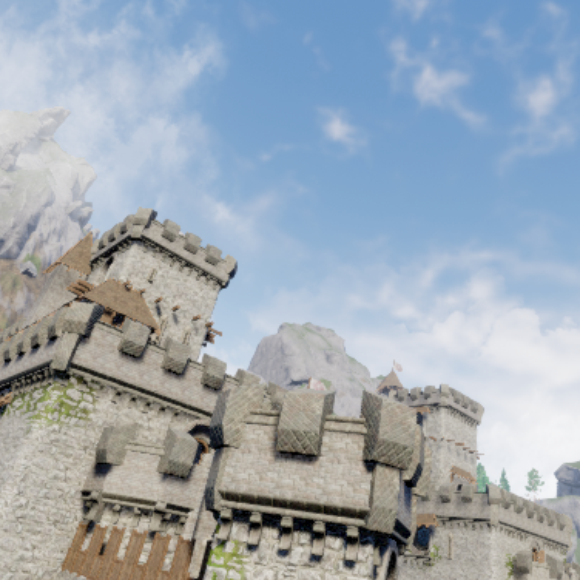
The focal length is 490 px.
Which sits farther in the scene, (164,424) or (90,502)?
(164,424)

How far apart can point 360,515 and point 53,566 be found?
1999 cm

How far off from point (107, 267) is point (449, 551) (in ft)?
165

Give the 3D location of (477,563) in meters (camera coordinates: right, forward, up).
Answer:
(21.36, 56.37, -30.75)

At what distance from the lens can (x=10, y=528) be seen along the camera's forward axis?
86.8ft

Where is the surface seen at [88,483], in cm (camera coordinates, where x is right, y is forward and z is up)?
(-1054, 2862, -1026)

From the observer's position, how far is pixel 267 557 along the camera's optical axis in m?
15.4

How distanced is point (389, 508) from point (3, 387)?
31.1 meters

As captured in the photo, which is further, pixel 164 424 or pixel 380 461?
pixel 164 424

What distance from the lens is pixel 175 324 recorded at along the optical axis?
48425 mm

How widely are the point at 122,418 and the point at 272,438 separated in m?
17.4

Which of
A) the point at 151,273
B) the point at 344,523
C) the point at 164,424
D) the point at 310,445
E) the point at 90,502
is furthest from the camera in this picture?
the point at 151,273

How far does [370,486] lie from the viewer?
48.7 ft

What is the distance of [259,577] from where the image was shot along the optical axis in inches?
597

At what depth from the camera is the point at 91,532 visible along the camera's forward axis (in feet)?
88.5

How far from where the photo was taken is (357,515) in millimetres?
14686

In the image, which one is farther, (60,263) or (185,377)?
(60,263)

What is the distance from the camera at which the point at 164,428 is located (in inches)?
1281

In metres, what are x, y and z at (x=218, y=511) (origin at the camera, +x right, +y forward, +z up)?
(-2.11, 16.25, -6.83)

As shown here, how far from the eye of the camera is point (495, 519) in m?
56.5

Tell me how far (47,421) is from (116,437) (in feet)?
12.8

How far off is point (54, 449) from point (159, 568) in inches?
419

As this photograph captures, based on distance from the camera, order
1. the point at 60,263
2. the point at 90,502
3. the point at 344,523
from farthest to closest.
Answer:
the point at 60,263 > the point at 90,502 > the point at 344,523
